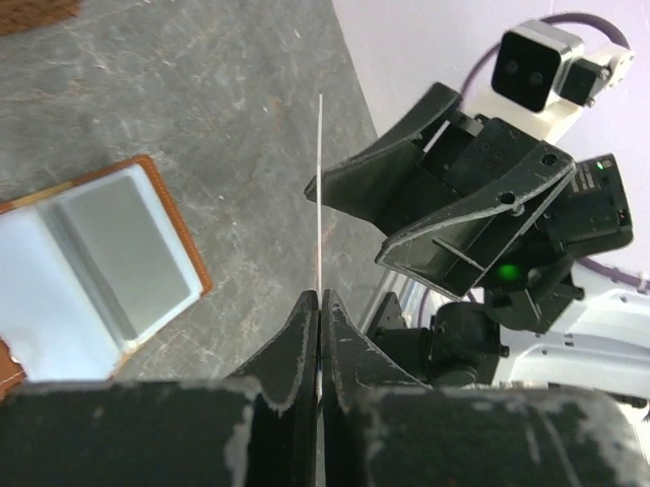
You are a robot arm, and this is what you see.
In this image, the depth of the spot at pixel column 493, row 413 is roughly 0.03 meters.
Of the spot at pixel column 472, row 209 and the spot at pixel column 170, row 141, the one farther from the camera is the spot at pixel column 170, row 141.
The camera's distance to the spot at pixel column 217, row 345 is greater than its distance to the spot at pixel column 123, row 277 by 0.07 meters.
